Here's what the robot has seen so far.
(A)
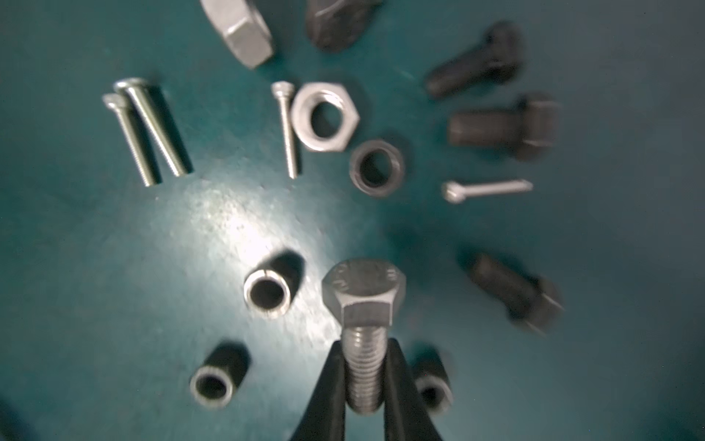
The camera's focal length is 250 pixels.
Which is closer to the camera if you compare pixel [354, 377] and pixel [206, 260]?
Pixel [354, 377].
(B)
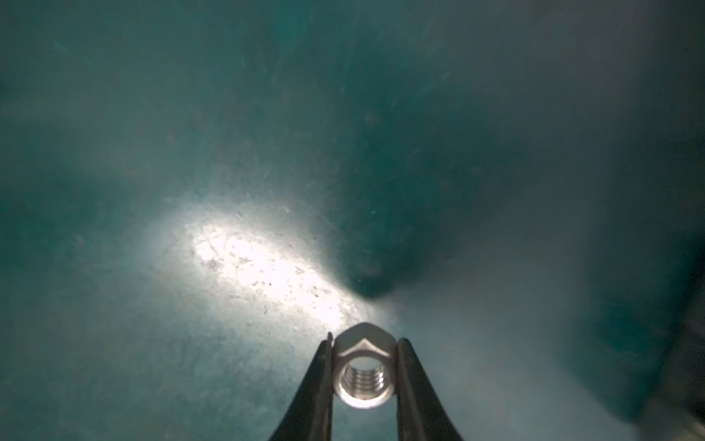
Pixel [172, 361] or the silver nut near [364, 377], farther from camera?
Pixel [172, 361].
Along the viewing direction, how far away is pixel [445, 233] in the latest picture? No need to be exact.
Around 117 millimetres.
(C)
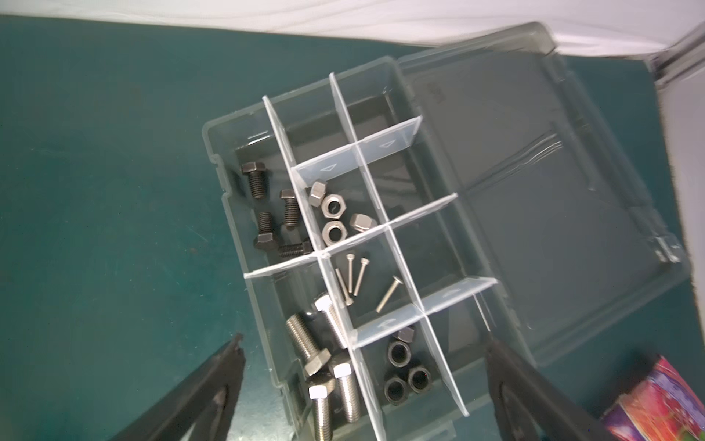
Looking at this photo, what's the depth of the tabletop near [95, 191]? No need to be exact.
Around 274 millimetres.
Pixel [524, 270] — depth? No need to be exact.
Around 259 millimetres.
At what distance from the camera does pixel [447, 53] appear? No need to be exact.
Around 306 millimetres.
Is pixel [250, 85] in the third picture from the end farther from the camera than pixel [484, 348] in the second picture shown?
No.
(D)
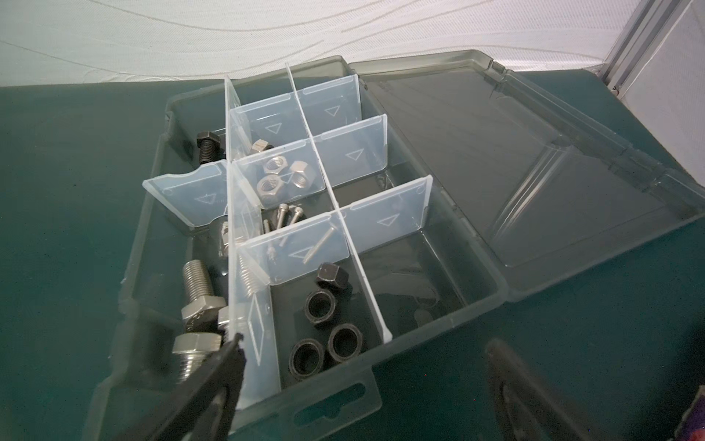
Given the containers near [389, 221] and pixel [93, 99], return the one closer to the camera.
The containers near [389, 221].
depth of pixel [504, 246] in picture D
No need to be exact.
Around 193 millimetres.
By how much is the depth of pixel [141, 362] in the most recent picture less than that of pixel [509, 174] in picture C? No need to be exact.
149 millimetres.
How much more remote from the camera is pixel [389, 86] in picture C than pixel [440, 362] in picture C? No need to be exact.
Around 90 millimetres.
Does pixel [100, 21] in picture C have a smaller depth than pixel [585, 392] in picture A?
No.
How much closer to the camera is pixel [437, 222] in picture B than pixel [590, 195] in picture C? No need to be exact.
160 millimetres.
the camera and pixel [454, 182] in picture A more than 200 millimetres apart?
No.
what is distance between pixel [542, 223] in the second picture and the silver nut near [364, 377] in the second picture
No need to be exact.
Around 102 millimetres.
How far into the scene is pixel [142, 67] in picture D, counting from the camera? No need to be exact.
Around 443 millimetres.
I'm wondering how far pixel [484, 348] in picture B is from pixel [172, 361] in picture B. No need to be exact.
Around 167 millimetres.
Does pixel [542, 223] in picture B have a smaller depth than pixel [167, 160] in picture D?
Yes.
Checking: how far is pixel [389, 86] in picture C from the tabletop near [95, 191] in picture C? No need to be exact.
Around 350 millimetres.
